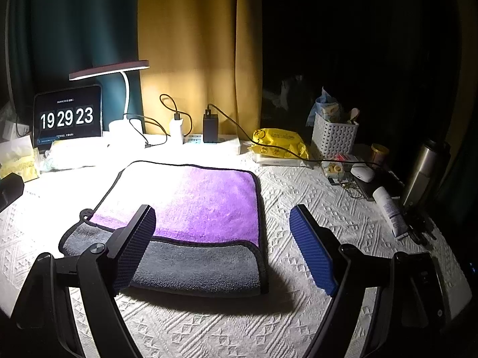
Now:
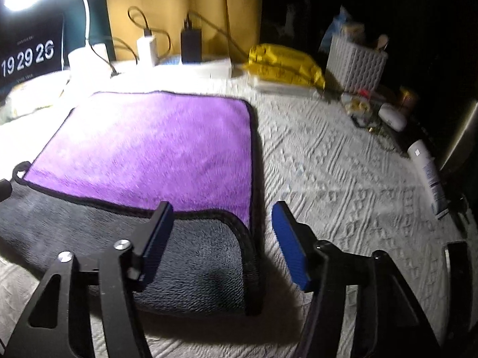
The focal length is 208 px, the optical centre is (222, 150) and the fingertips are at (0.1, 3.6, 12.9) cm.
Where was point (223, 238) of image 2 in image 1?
[245, 254]
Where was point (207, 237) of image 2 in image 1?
[235, 254]
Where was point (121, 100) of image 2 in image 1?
[160, 169]
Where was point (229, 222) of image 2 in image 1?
[248, 245]
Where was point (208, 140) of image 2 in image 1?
[229, 201]
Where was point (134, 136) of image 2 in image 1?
[178, 198]
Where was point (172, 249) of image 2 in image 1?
[216, 261]
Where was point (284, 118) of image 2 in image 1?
[279, 184]
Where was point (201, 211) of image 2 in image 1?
[230, 242]
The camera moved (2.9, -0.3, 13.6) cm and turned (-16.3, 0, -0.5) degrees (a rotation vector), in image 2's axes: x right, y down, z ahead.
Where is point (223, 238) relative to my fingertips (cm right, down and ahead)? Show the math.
In image 1: (245, 254)
Lens distortion: too large to triangulate
Depth by eye: about 14.4 cm
Right of the camera: about 0.1 cm
Down from the camera: about 6.6 cm
Offset = (right, down, depth) - fingertips = (0.1, 6.6, 14.4) - (0.1, 3.6, 12.9) = (0.0, 3.0, 1.5) cm
Would the fingertips close on that exact spot? no
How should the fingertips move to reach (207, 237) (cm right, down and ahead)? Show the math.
In image 1: (235, 254)
Lens distortion: too large to triangulate
Depth by eye: about 14.9 cm
Right of the camera: about -1.2 cm
Down from the camera: about 6.7 cm
Offset = (right, down, depth) - fingertips = (-1.2, 6.7, 14.9) - (0.1, 3.6, 12.9) = (-1.3, 3.1, 2.0) cm
Would the fingertips close on that exact spot? no
